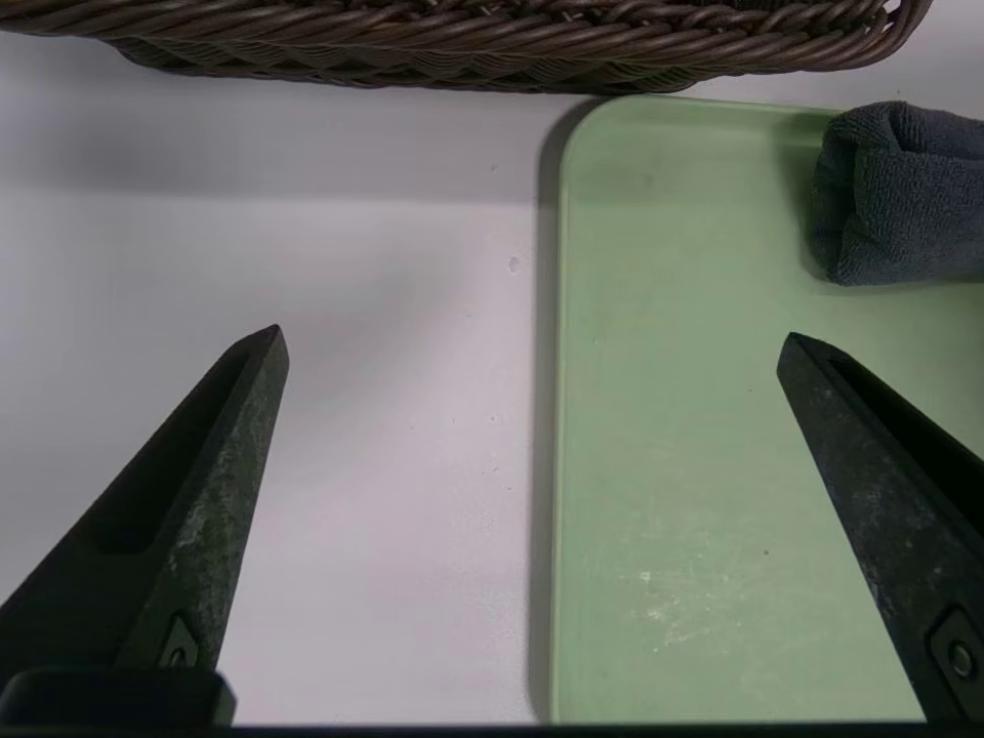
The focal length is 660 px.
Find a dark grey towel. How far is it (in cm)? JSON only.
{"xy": [957, 196], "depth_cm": 22.9}
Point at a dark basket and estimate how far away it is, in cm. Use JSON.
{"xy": [602, 47], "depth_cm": 17.9}
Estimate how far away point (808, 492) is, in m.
0.267
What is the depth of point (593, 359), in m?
0.266
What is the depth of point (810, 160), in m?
0.283
